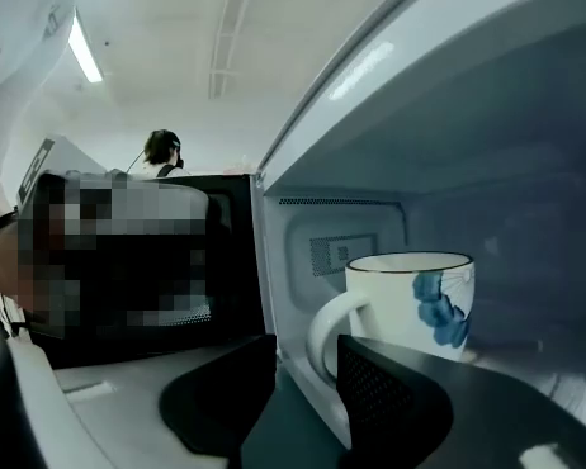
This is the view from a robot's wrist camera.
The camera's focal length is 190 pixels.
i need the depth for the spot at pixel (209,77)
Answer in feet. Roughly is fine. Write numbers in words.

Eight feet.

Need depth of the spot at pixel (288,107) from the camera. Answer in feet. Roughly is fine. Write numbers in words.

Ten feet.

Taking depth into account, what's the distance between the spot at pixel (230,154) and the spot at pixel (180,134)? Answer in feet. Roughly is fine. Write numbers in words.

Three feet.

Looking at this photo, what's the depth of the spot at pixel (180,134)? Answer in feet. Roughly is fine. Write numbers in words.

Nine feet.

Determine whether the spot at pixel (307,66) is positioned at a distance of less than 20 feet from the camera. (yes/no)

Yes.

